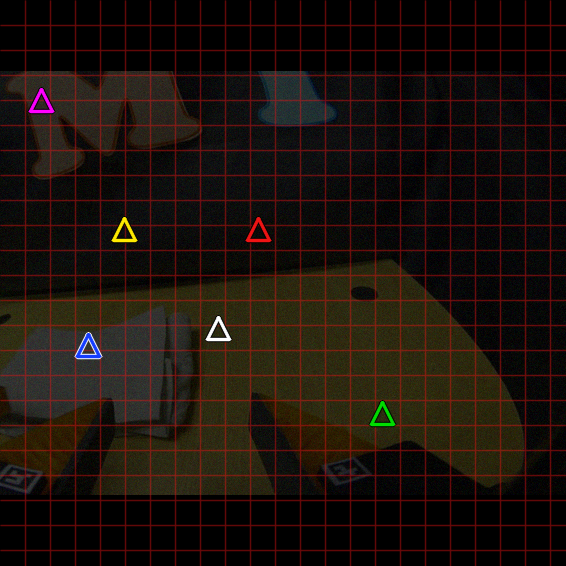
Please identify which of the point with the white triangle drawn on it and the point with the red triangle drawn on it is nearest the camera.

the point with the white triangle drawn on it

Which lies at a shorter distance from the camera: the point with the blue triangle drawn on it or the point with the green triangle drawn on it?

the point with the green triangle drawn on it

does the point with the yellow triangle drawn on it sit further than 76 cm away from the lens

nope

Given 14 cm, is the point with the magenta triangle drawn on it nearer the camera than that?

nope

